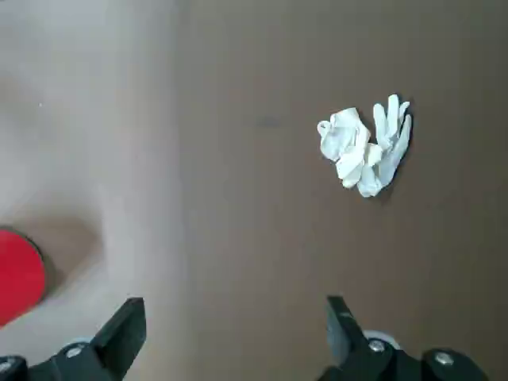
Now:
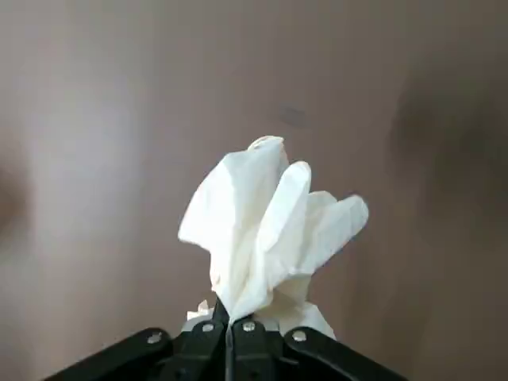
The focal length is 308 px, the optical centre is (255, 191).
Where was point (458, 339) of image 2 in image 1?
[420, 237]
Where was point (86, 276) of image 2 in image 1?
[149, 279]
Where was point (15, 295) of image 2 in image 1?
[95, 315]
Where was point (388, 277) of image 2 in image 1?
[359, 207]
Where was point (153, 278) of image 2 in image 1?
[200, 262]
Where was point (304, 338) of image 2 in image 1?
on the gripper
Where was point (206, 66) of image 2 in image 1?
[205, 106]
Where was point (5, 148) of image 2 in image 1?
[78, 197]
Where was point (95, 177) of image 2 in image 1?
[145, 199]
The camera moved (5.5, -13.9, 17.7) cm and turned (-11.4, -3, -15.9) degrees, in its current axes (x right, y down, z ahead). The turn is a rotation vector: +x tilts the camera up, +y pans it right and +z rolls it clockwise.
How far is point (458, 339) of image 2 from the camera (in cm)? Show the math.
Match in image 1: (420, 237)
Lens distortion: small
Without the rotation = (420, 237) rotated by (11.4, 3, 15.9) degrees = (426, 222)
Shift in y = 222 - 339 = -117 px
Pixels from centre = 222 - 191 = 31 px
Depth = (focal length * move down - pixels from centre * move ahead) / shift = (308 * (-13.9) - 31 * 17.7) / (-117) = (-4281.2 - 548.7) / (-117) = -4829.9 / (-117) = 41.3 cm
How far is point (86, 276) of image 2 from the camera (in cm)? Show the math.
Match in image 1: (149, 279)
Lens distortion: small
Without the rotation = (149, 279) rotated by (11.4, 3, 15.9) degrees = (158, 187)
Shift in y = 187 - 276 = -89 px
Pixels from centre = 187 - 191 = -4 px
Depth = (focal length * move down - pixels from centre * move ahead) / shift = (308 * (-13.9) - (-4) * 17.7) / (-89) = (-4281.2 - (-70.8)) / (-89) = -4210.4 / (-89) = 47.3 cm
